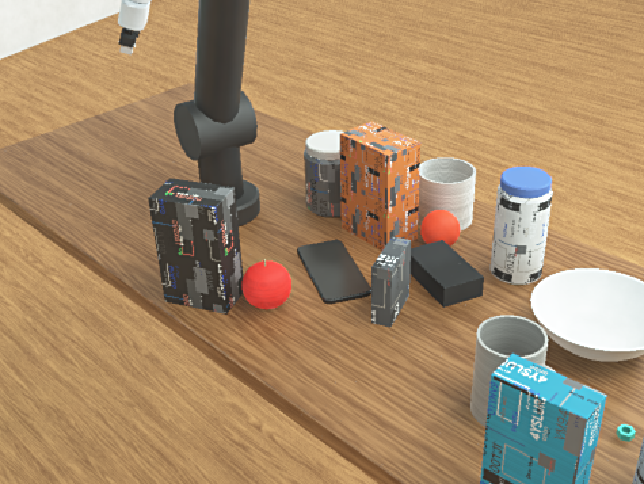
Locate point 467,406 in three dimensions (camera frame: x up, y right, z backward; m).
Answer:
(-0.186, 0.164, -0.943)

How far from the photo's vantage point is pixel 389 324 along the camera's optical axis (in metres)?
1.065

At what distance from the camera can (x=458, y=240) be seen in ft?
4.069

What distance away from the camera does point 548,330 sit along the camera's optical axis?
0.982 metres

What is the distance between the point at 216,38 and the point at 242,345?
1.331ft

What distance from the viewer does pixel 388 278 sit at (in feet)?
3.374

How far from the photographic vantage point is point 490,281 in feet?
3.769

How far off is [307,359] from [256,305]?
0.115 meters

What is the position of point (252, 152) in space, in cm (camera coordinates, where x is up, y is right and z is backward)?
(16.3, -12.6, -151.8)

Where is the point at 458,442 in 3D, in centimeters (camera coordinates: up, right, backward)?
(-21.6, 14.7, -89.5)

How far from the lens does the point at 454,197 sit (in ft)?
4.026

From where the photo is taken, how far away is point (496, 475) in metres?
0.776

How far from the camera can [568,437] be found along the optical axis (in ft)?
2.287

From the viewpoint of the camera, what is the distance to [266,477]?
1913 mm

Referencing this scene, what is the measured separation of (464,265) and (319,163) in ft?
0.915
